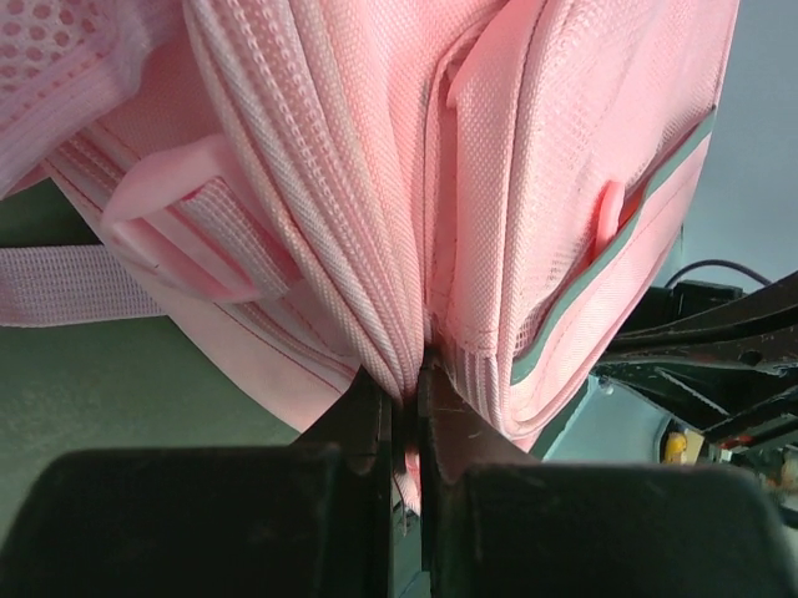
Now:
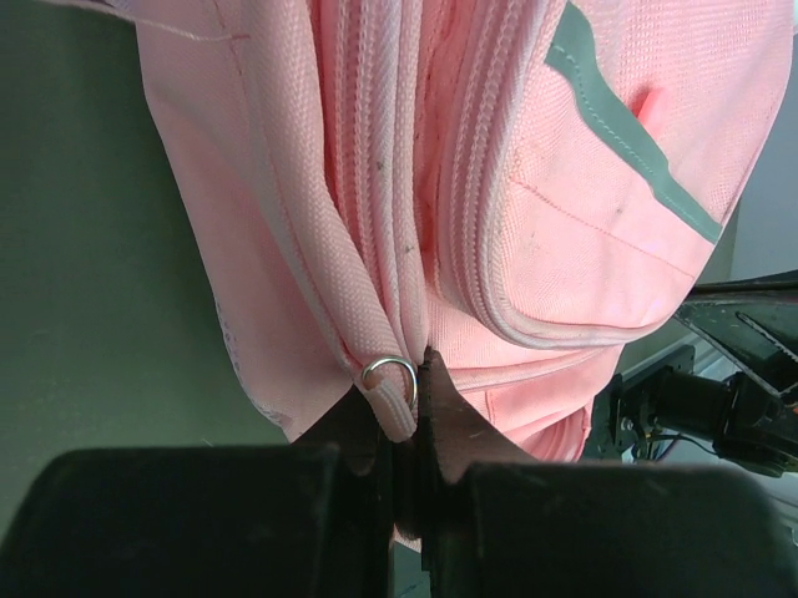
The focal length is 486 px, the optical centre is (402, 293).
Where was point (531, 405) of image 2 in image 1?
hidden
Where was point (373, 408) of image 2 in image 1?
on the gripper
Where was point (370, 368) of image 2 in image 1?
moved
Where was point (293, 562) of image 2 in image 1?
on the gripper
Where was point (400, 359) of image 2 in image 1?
moved
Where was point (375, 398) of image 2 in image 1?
on the gripper
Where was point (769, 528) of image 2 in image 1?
on the gripper
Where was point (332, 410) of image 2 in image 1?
on the gripper
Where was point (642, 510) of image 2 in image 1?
on the gripper
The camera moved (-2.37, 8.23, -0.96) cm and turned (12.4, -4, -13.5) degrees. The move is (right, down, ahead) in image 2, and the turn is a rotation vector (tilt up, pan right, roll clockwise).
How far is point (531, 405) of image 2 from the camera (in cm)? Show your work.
In image 1: hidden, so can't triangulate
Estimated depth ≈ 24.0 cm
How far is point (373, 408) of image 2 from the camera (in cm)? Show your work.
In image 1: it moves with the camera, so can't triangulate
Estimated depth ≈ 9.6 cm
